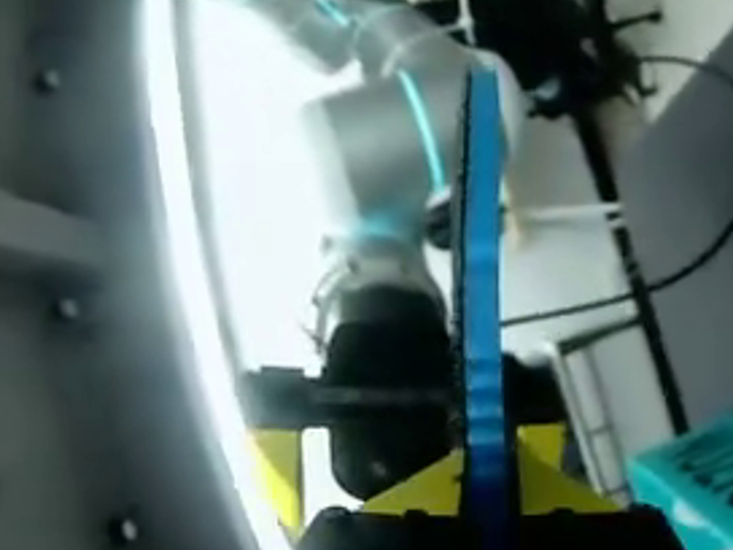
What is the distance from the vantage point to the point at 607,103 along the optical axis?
8.956ft

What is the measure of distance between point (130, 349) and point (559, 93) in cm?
276.6

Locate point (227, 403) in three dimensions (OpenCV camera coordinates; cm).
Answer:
(-79.7, 71.1, 309.0)

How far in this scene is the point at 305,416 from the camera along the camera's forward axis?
254 mm

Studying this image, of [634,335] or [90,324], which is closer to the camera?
[634,335]

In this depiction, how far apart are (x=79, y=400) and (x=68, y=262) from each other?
2.607ft

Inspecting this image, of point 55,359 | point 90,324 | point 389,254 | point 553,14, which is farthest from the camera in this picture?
point 90,324

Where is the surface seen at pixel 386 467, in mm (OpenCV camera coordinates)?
(7, 99, 282)

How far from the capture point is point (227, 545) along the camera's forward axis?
10.239ft

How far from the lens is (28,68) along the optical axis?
10.003 feet

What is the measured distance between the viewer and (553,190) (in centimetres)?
308.7

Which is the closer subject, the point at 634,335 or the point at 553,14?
the point at 553,14

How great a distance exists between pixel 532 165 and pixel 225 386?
2.15 m

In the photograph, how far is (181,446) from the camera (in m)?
3.19

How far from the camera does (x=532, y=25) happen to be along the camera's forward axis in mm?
1989

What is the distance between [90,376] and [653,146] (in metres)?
3.35

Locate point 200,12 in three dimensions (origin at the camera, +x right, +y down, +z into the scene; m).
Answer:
(-1.264, -1.811, 3.649)

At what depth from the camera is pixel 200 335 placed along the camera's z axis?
3.13 m

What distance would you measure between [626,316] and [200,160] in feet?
9.12

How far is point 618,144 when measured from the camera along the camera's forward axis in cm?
278.5

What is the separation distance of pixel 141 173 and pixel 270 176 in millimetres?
835

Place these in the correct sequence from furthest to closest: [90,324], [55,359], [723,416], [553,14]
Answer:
[90,324]
[55,359]
[553,14]
[723,416]

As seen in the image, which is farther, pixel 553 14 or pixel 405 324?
pixel 553 14
